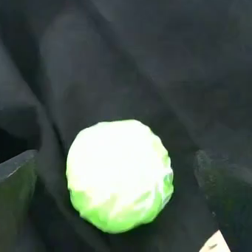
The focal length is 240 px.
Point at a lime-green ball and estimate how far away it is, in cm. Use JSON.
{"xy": [119, 175], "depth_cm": 9.6}
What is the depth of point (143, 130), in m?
0.110
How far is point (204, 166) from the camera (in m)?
0.099
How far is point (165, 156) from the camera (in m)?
0.109
